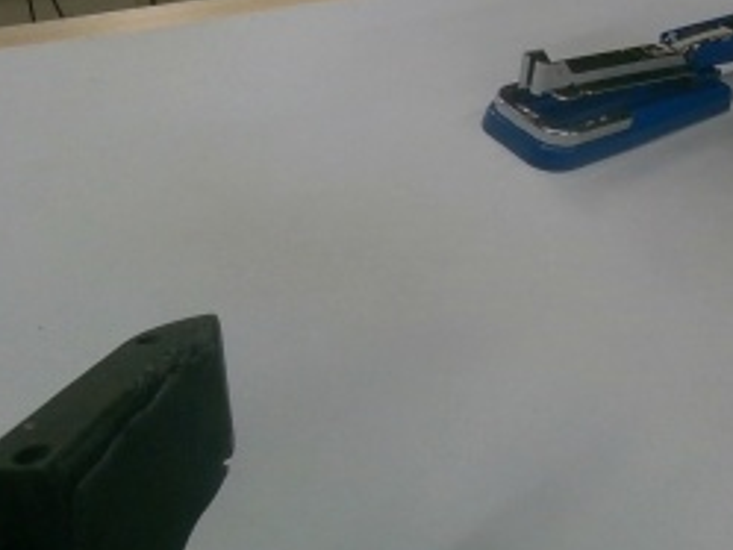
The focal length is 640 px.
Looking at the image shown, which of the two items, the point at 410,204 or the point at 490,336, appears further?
the point at 410,204

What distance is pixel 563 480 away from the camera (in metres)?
0.16

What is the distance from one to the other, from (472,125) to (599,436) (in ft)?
0.59

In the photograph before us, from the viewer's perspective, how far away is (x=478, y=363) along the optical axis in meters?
0.19

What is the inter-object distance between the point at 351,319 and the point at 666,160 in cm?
17.3

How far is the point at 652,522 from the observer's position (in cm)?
15.1

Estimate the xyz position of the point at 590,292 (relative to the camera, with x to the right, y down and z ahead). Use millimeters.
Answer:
(78, 6, 215)

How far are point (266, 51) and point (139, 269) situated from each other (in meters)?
0.19

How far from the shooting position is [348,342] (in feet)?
0.66

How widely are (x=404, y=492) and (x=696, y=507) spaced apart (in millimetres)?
76

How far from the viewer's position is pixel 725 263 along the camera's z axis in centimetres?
22.5

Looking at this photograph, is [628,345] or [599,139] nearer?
[628,345]

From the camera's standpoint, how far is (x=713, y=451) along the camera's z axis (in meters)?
0.17

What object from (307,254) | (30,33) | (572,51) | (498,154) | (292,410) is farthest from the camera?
(30,33)

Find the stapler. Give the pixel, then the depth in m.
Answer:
(628, 89), 0.288 m

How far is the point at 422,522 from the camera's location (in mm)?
155

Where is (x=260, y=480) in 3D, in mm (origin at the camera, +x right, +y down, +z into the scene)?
(-26, 53, 165)

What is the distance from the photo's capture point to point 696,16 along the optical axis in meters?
0.42
